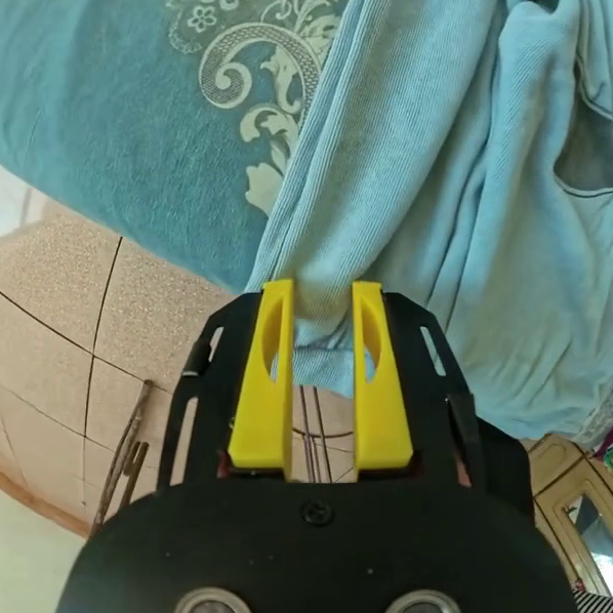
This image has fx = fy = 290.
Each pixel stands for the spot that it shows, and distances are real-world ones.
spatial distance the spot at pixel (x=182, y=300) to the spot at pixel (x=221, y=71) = 87 centimeters
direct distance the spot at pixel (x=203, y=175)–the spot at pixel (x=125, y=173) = 6 centimeters
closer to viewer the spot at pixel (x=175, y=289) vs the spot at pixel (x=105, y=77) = the spot at pixel (x=105, y=77)
